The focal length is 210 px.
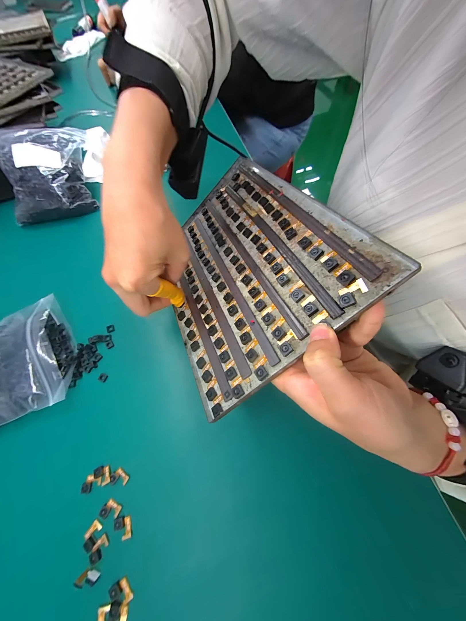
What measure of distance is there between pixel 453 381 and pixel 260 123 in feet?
2.827

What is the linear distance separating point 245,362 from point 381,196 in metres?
0.175

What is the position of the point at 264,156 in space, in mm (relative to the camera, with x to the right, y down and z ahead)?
(107, -529, 734)

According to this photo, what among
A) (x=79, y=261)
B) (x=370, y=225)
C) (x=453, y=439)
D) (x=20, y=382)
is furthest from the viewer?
(x=79, y=261)

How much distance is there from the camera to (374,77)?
0.165m

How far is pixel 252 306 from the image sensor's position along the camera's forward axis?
0.191 meters

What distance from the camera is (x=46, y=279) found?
39.3 cm

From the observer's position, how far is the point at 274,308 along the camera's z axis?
17.5cm

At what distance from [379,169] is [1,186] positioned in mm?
575

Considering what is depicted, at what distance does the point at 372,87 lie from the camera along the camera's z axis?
170mm

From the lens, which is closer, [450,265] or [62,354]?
[450,265]

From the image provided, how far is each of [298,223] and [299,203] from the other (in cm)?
2.3

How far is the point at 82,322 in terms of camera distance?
1.394 ft

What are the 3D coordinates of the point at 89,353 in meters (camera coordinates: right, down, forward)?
(-0.183, 0.055, 0.272)

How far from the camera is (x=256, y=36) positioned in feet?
0.646

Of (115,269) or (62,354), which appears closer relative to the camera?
(115,269)

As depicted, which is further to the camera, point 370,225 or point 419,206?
point 370,225

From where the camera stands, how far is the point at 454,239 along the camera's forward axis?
156 mm

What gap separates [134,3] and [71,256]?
1.137 ft

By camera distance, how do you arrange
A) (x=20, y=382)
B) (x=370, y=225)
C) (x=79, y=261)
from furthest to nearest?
(x=79, y=261)
(x=20, y=382)
(x=370, y=225)

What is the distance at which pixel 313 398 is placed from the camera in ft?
0.457

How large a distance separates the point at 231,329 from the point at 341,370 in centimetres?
10.2

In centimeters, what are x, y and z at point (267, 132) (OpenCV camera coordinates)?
(11.5, -59.2, 70.9)
